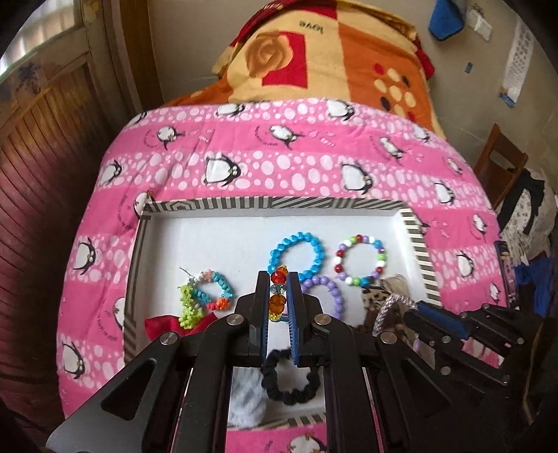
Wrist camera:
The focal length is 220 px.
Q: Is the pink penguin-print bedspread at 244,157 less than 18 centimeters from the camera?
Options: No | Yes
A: No
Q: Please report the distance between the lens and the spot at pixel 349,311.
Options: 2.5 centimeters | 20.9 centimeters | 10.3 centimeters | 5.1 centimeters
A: 20.9 centimeters
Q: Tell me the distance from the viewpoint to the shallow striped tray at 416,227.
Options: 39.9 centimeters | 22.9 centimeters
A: 22.9 centimeters
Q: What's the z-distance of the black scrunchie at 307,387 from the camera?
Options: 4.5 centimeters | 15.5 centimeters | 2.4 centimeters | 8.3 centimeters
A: 15.5 centimeters
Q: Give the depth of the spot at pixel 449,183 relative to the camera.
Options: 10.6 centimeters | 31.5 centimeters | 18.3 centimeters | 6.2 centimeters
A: 31.5 centimeters
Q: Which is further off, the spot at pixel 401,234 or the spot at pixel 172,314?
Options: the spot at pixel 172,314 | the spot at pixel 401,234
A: the spot at pixel 401,234
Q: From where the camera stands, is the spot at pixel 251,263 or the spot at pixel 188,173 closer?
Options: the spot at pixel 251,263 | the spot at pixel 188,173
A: the spot at pixel 251,263
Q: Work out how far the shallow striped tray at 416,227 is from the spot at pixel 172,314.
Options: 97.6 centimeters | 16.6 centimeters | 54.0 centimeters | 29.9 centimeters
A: 29.9 centimeters
